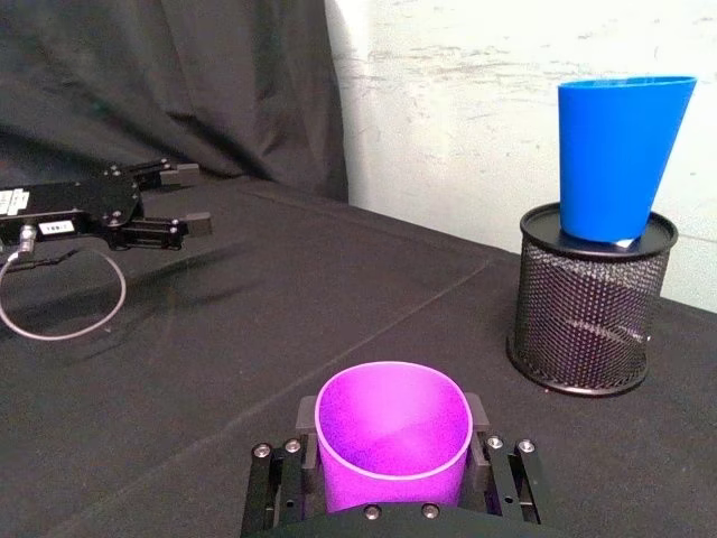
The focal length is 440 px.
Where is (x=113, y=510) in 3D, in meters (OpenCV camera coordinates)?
(-0.128, 0.126, 0.228)

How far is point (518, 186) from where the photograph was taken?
0.74 m

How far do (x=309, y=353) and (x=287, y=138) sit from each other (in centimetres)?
56.3

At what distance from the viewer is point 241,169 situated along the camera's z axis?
2.721 feet

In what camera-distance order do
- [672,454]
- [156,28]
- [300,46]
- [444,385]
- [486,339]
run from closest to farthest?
[444,385] → [672,454] → [486,339] → [156,28] → [300,46]

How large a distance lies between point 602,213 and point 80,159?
2.404 ft

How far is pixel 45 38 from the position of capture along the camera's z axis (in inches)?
24.01

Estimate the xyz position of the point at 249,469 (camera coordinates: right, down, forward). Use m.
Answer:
(-0.061, 0.111, 0.245)

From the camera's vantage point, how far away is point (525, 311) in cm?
28.2

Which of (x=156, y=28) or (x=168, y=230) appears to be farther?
(x=156, y=28)

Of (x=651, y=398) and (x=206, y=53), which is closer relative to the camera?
(x=651, y=398)

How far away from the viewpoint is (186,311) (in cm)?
41.0

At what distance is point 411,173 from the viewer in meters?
0.93

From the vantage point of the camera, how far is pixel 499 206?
785 mm

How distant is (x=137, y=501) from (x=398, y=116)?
824 millimetres

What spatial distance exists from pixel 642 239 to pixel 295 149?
663mm

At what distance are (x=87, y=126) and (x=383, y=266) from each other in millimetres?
535

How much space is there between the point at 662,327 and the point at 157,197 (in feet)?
2.47

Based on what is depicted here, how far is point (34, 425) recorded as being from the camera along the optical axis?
290 mm

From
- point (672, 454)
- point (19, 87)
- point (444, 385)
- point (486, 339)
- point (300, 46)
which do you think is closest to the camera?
point (444, 385)

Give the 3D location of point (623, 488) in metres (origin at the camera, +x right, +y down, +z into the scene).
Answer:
(0.131, 0.108, 0.215)

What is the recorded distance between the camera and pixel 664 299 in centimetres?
35.5

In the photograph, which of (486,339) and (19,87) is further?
(19,87)
